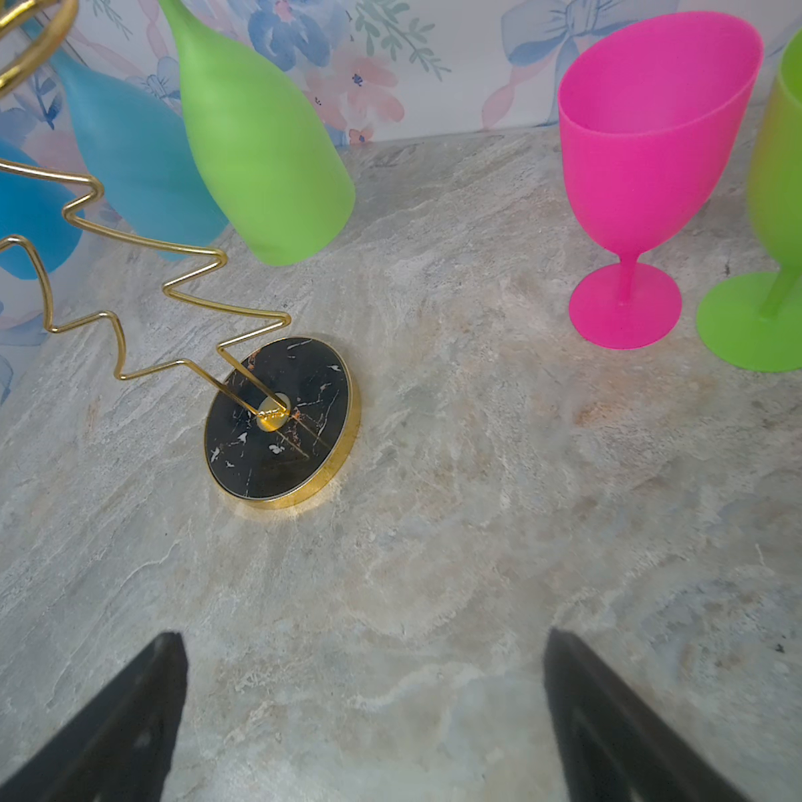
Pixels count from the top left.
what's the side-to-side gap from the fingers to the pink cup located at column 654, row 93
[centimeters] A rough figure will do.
right: 16
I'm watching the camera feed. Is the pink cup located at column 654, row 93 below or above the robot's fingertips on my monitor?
above
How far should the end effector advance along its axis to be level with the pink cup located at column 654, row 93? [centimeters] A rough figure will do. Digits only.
23
